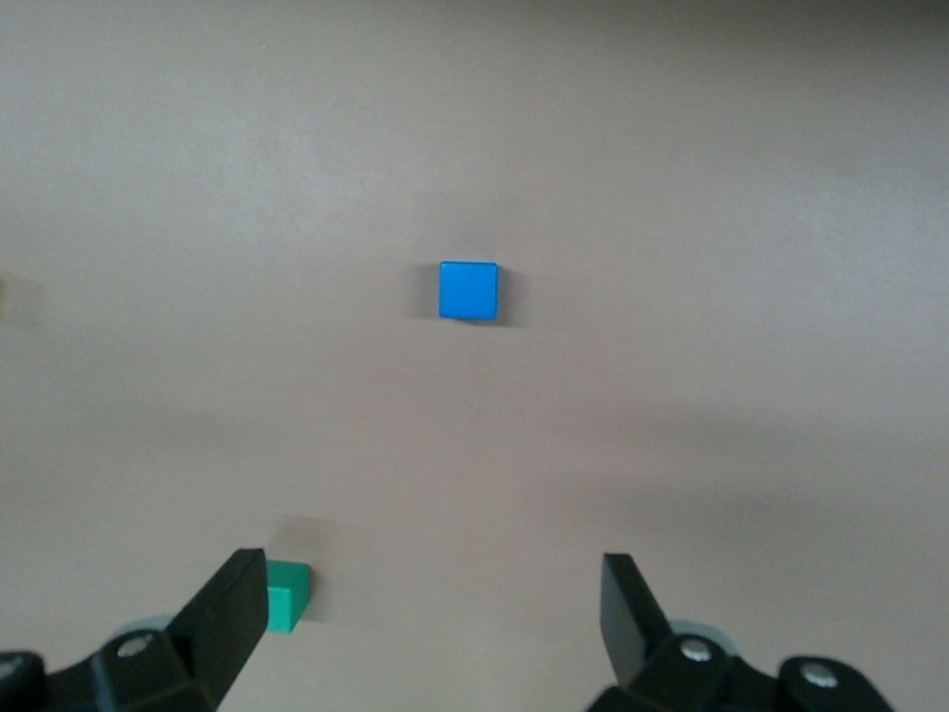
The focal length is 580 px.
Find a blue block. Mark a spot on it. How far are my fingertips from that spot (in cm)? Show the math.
Where the fingertips would meet: pixel (440, 567), depth ≈ 16.4 cm
Blue block: pixel (469, 282), depth ≈ 50.0 cm
Ahead = object depth - fingertip depth = 50.0 - 16.4 = 33.6 cm
Right of the fingertips ≈ 0.3 cm
Down from the fingertips ≈ -12.6 cm
Straight-line distance = √(ahead² + right² + down²) = √(33.6² + 0.3² + (-12.6)²) = 35.9 cm
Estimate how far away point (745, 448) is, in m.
0.56
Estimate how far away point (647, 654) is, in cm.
11.3
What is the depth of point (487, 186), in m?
0.53
